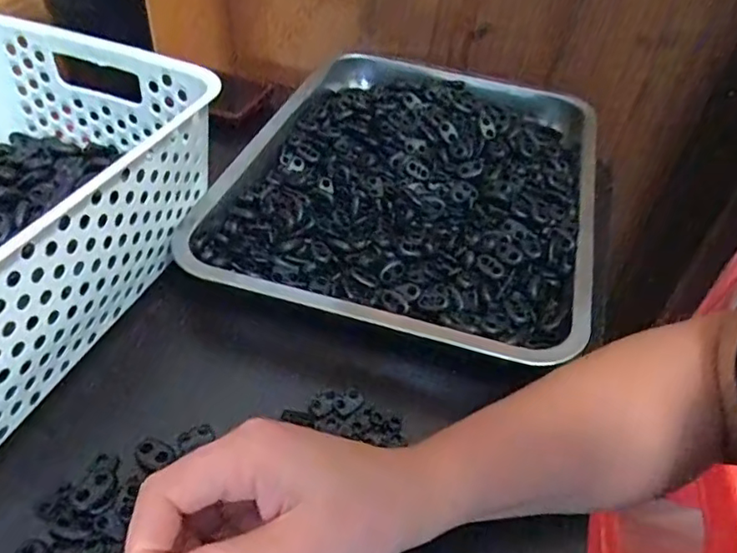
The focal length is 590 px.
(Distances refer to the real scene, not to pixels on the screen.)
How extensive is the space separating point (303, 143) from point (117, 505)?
326mm

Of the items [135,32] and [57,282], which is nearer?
[57,282]

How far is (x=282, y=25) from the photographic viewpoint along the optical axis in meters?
0.92

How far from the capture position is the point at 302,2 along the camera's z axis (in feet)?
2.76

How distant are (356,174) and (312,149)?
49mm

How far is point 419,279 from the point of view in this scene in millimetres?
401

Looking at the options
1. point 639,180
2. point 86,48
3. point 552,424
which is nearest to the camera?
point 552,424

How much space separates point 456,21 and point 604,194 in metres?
0.27

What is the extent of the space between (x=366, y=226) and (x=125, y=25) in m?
0.26

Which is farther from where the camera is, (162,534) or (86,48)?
(86,48)

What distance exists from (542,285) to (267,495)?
243mm

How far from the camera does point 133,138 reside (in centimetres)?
44.8

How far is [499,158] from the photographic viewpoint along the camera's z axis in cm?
48.6

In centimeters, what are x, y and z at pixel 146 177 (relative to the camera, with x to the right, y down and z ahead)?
(-12.8, -5.7, 33.9)

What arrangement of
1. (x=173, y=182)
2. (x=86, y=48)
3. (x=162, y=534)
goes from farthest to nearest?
(x=86, y=48), (x=173, y=182), (x=162, y=534)

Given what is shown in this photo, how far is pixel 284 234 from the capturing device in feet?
1.34

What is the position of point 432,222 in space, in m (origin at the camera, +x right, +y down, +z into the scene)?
(0.048, -0.040, 0.439)

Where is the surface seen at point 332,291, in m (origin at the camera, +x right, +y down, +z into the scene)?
(-0.023, 0.009, 0.373)

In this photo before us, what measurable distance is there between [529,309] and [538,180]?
0.480ft

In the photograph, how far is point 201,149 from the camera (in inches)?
15.33

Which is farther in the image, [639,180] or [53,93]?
[639,180]

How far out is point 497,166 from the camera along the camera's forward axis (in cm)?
47.8

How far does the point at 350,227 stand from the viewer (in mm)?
435
